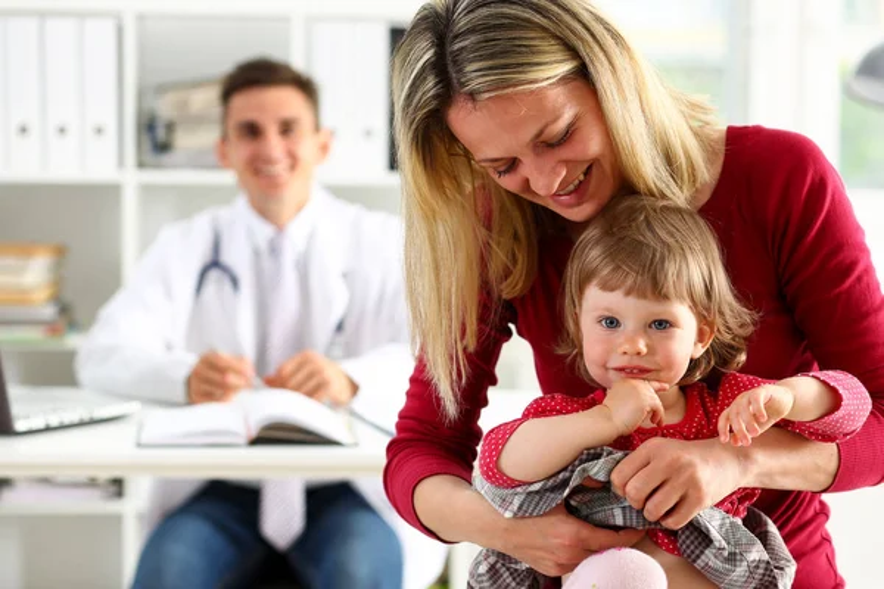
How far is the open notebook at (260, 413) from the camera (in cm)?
211.3
